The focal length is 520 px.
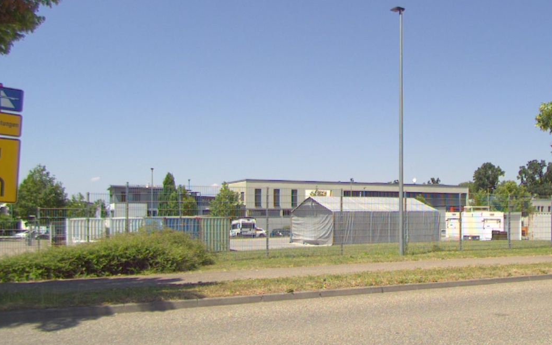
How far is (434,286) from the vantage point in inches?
352

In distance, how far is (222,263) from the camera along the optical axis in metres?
12.6

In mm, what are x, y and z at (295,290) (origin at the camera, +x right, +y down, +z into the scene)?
(316, 1828, 8215)

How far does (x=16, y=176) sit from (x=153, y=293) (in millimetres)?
2529

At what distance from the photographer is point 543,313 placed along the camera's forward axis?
6775 mm

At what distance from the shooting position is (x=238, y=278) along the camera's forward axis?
29.1ft

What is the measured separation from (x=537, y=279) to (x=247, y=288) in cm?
602

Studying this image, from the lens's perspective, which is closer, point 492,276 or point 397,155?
point 492,276

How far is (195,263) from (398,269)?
17.1ft

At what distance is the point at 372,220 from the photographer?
45.4 meters

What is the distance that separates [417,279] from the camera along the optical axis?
921 centimetres

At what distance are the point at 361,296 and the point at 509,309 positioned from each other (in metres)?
2.24

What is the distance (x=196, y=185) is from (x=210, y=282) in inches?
247

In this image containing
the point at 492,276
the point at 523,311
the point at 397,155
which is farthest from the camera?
the point at 397,155

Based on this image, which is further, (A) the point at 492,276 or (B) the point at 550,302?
(A) the point at 492,276

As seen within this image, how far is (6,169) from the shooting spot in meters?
7.77

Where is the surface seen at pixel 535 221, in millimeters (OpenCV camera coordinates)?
(21825, 3966, 41202)

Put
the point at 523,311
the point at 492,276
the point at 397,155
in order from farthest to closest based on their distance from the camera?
the point at 397,155 > the point at 492,276 > the point at 523,311

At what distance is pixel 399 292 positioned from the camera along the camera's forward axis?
834 centimetres

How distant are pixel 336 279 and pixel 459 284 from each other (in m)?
2.44

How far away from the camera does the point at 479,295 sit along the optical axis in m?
7.94

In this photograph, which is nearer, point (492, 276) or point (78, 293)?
point (78, 293)

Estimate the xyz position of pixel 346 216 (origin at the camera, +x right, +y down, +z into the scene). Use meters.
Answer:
(6.17, 3.66, 44.16)
